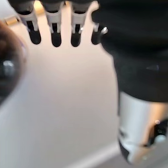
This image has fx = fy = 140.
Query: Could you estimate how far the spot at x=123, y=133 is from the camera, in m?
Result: 0.081m
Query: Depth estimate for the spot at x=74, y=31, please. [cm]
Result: 15.5cm
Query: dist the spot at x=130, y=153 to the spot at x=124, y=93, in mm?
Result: 39mm
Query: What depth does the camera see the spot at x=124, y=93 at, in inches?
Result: 2.7in
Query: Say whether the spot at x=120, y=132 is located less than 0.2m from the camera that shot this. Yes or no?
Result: yes
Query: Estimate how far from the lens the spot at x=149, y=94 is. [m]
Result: 0.062m
